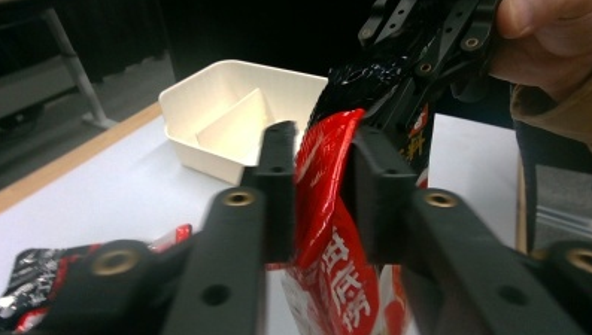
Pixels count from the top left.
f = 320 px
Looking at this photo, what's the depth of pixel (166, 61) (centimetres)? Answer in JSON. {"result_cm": 247.7}
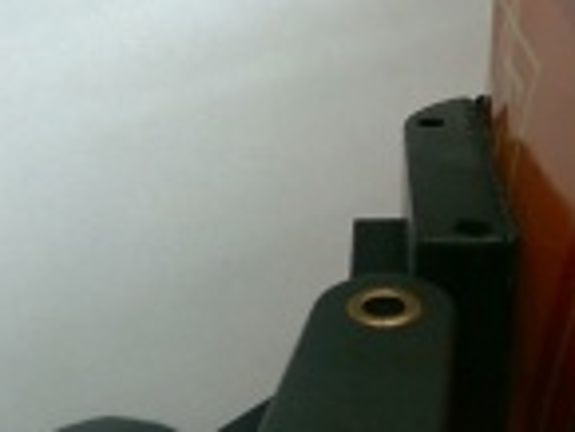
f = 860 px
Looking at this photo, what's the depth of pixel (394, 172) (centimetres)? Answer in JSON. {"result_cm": 16.7}
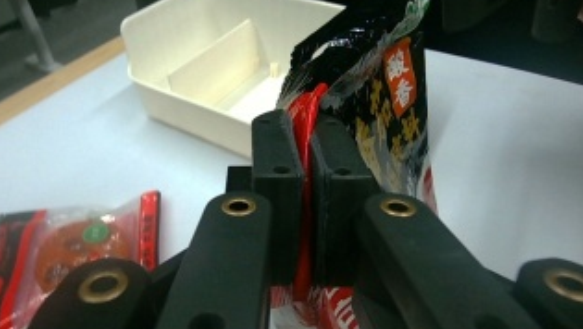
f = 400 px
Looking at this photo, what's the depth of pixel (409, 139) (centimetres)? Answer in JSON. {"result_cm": 17.5}
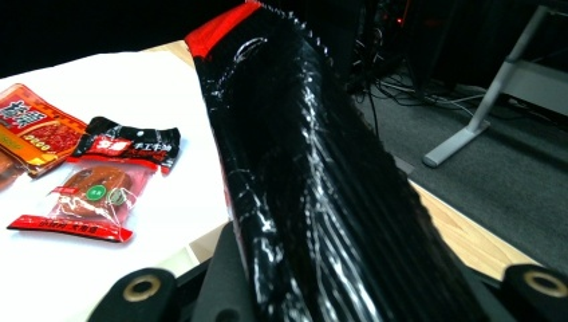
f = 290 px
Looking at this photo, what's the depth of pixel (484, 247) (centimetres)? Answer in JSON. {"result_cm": 28.2}
